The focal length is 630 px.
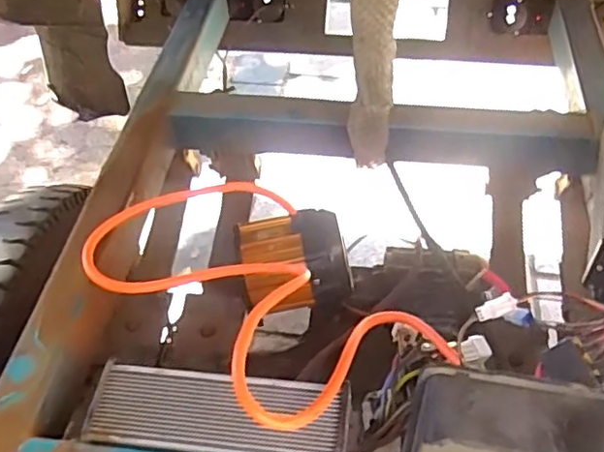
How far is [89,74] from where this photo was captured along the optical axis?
896 mm

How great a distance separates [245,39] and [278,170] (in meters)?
0.254

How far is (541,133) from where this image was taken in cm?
79.6

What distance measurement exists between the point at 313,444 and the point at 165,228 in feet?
1.602

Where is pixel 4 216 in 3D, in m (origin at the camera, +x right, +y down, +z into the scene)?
(-0.371, -0.013, 0.792)

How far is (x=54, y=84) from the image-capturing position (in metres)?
0.941

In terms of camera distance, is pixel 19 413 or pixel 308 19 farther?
pixel 308 19

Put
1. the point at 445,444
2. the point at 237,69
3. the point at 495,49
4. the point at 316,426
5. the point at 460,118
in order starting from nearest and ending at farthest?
the point at 445,444 < the point at 316,426 < the point at 460,118 < the point at 495,49 < the point at 237,69

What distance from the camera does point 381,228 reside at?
1.290 metres

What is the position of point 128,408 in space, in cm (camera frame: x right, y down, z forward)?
(-15.4, 16.2, 57.4)

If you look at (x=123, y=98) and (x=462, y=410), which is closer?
(x=462, y=410)

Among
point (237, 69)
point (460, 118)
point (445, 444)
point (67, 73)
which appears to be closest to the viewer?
point (445, 444)

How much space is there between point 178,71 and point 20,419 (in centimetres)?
50.8

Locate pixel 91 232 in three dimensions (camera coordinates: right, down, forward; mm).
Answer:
(-228, 7, 688)

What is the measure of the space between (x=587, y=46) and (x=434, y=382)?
2.155 feet

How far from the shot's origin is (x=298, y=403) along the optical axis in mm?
559

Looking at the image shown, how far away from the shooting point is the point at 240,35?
45.51 inches

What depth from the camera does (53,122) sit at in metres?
1.676

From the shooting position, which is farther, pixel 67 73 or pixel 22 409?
pixel 67 73

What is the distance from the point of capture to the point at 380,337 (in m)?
0.822

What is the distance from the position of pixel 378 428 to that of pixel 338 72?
4.322 feet

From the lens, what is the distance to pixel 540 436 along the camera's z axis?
44.2cm

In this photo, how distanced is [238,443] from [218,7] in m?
0.729
